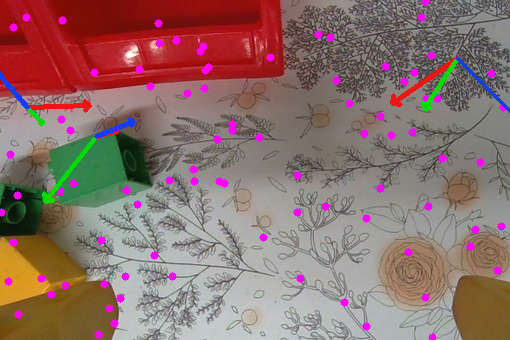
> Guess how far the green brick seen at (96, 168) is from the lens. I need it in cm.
18.1 cm.
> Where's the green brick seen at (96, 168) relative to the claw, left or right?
Left.
